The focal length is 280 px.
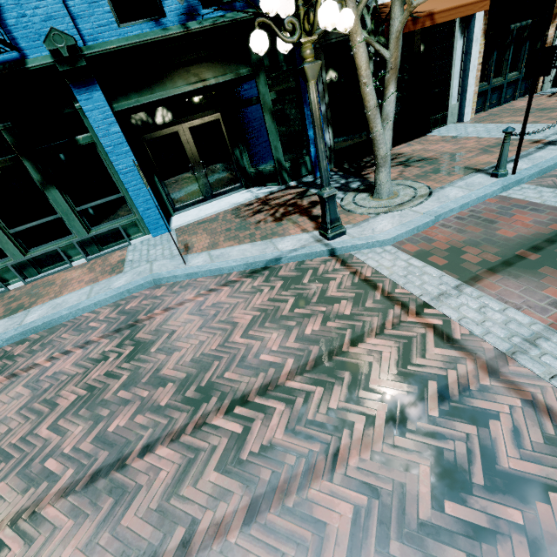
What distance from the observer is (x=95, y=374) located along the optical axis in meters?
3.87

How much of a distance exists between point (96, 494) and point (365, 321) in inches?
128

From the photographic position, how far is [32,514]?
255 centimetres

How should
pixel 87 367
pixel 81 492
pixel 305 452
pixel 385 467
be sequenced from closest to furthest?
pixel 385 467 < pixel 305 452 < pixel 81 492 < pixel 87 367

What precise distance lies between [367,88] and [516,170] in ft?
11.6

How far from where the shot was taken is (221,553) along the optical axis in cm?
201

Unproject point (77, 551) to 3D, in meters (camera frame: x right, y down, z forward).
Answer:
(-1.62, 2.19, 2.23)

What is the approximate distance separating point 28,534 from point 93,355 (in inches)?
85.9

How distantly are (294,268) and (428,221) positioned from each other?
245 centimetres

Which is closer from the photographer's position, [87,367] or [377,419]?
[377,419]

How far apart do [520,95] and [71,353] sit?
52.3 ft

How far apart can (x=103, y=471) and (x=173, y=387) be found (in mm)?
962

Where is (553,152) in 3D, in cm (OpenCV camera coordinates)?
(577, -264, 584)

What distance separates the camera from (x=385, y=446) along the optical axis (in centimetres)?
231

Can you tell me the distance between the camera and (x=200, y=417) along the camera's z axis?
2945 mm

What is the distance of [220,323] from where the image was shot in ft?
13.5

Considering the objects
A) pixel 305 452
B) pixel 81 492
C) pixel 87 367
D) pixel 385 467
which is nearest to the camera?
pixel 385 467

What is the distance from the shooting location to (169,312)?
4668mm

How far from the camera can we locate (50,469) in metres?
2.87

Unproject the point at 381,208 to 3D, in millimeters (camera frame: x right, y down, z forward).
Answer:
(2079, -1412, 5613)

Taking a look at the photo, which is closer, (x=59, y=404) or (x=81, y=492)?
(x=81, y=492)

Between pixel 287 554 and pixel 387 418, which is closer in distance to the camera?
pixel 287 554

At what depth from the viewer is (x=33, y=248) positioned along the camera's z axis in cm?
691
